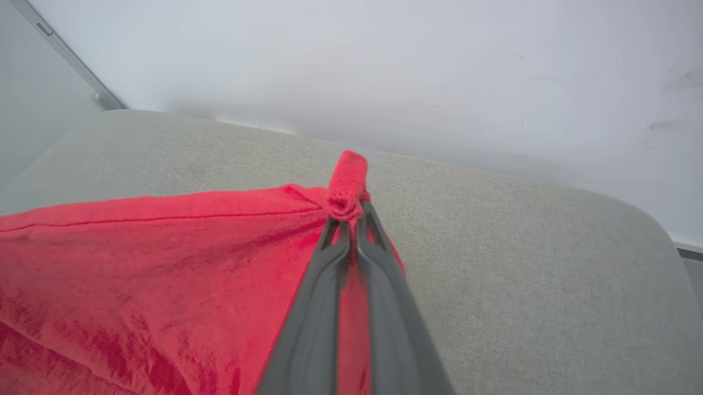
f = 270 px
What is the distance between the camera and the spot at pixel x=514, y=340 (inches)? Just the number. Answer: 10.6
How far apart, point to point, are the spot at pixel x=189, y=178 and the spot at pixel x=456, y=344 (inches)? Just the number. Answer: 17.1
How far off is the spot at pixel x=484, y=31 from whoever took this picture (inches)? Just the number. Answer: 15.4
